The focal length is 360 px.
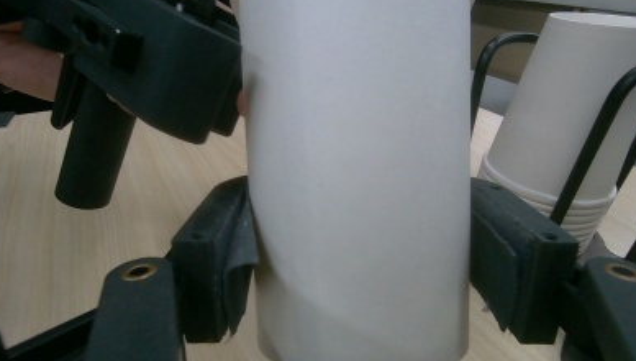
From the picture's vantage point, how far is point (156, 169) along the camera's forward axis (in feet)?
1.02

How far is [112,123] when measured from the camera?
14.8cm

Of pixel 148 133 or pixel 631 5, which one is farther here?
pixel 631 5

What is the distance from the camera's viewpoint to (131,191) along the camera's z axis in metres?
0.28

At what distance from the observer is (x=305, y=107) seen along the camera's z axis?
68 millimetres

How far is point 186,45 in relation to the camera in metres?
0.07

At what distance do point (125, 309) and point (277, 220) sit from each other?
3.1cm

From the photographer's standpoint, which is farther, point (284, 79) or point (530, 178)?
point (530, 178)

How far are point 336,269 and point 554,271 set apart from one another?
0.04 meters

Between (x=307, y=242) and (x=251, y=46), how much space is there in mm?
43

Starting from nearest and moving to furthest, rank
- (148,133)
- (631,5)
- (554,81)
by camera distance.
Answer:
(554,81) < (148,133) < (631,5)

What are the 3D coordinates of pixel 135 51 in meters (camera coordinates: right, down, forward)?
(-0.038, -0.027, 0.074)

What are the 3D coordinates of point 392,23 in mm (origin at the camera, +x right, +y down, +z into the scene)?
(14, -29, 64)

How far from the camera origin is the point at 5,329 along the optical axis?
0.18 m

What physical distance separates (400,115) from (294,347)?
0.171 feet

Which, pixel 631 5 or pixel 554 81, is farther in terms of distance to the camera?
pixel 631 5

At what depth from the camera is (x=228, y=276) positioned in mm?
68

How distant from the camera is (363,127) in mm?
67

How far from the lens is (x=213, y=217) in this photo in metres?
0.07

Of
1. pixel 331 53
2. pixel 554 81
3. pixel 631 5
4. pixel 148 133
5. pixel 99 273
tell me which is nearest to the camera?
pixel 331 53

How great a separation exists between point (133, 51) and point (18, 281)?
0.671 feet

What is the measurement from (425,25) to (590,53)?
14.7 centimetres

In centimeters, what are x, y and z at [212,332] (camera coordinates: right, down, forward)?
(-2.0, 2.9, 6.7)
